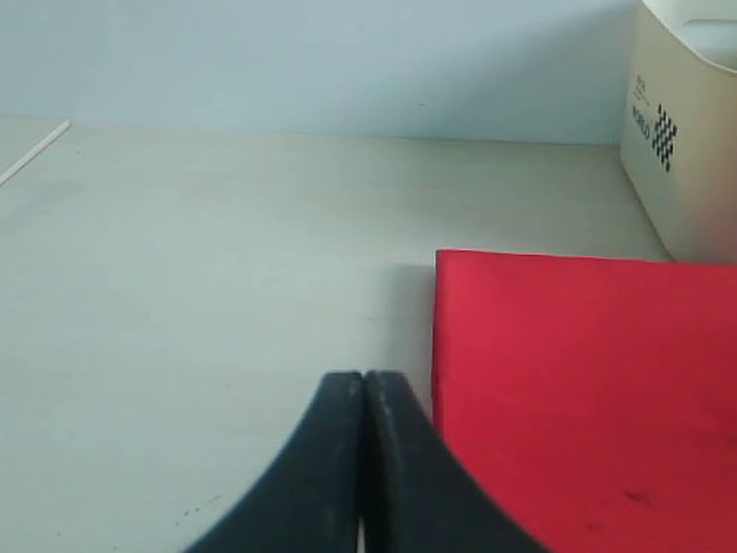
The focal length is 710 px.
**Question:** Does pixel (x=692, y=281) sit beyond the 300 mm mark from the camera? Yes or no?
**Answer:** Yes

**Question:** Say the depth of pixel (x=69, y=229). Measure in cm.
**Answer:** 53.1 cm

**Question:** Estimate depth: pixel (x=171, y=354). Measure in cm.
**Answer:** 41.6 cm

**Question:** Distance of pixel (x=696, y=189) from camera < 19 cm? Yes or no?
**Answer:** No

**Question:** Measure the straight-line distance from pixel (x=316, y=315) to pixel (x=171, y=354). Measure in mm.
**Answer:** 90 mm

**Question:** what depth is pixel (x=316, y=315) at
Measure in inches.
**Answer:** 17.6 in

